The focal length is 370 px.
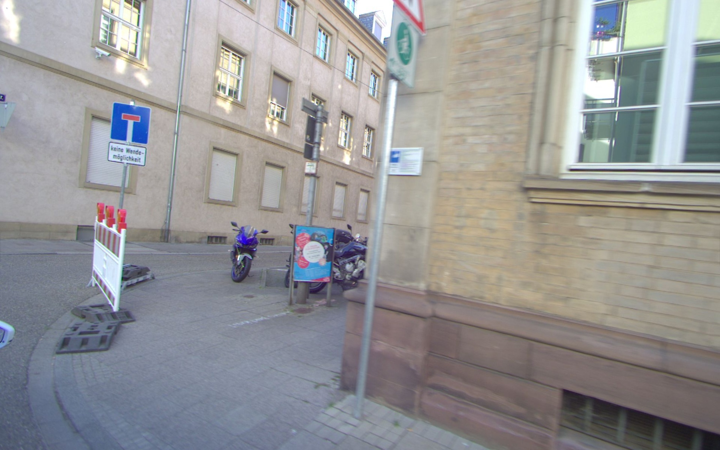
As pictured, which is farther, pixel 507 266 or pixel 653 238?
pixel 507 266

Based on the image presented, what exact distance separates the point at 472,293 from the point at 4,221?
509 inches

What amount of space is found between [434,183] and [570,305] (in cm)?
123

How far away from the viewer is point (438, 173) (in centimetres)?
285

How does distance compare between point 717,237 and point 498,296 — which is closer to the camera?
point 717,237

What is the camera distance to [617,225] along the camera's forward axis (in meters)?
2.29

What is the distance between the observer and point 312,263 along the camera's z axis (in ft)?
19.8

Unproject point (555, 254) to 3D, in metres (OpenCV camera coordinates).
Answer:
(1.29, 0.12, 2.47)

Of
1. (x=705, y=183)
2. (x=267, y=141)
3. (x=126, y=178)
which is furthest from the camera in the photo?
(x=267, y=141)

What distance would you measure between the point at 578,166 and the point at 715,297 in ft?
3.54

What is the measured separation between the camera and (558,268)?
245 centimetres

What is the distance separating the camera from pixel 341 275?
7.00 m

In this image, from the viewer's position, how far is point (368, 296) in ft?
24.0

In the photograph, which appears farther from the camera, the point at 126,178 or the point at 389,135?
the point at 126,178

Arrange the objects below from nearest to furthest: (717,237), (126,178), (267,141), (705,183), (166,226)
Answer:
1. (717,237)
2. (705,183)
3. (126,178)
4. (166,226)
5. (267,141)

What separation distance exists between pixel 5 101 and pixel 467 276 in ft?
42.7

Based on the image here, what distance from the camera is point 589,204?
2.37 meters

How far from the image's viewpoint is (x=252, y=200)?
17093 mm

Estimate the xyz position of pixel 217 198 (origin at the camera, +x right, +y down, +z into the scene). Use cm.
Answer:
(-611, -148, 1566)

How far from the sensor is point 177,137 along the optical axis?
1386cm

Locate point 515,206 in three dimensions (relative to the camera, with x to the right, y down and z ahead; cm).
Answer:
(108, -19, 261)

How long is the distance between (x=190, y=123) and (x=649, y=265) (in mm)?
15079

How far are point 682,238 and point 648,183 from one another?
0.43 meters
